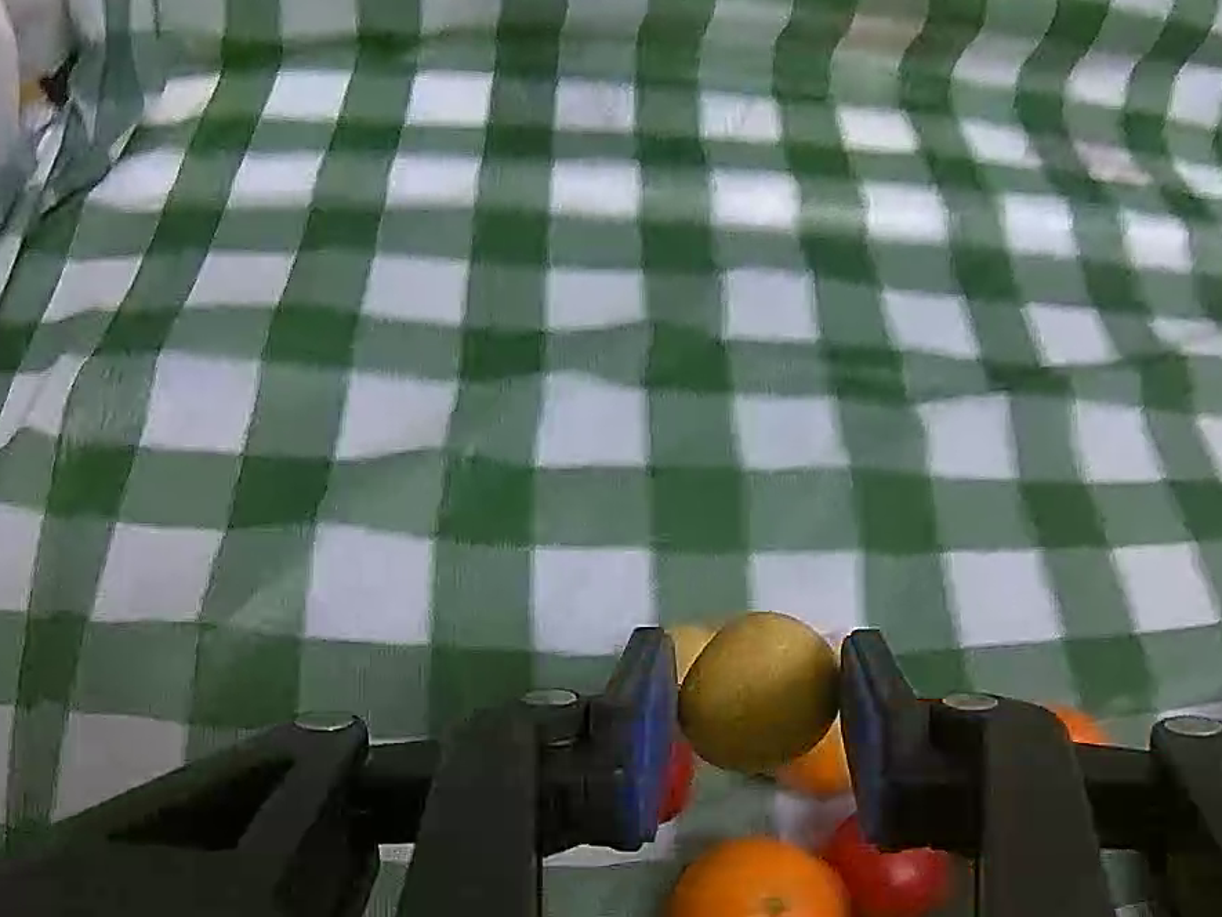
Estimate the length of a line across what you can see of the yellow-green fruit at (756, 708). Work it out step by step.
Actual size ≈ 2.4 cm
Edge pixels: (740, 773), (780, 615)
Size in pixels = √((780 − 740)² + (773 − 615)²) = 163 px
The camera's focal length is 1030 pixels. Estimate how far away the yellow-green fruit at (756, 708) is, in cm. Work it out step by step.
Distance from the camera = focal length × actual size / size in pixels = 1030 × 2.4 / 163 = 15.2 cm
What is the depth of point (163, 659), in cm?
22.2
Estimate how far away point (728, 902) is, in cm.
20.1
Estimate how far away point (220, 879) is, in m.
0.06
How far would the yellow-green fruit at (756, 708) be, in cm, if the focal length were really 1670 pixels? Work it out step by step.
Distance from the camera = focal length × actual size / size in pixels = 1670 × 2.4 / 163 = 24.6 cm
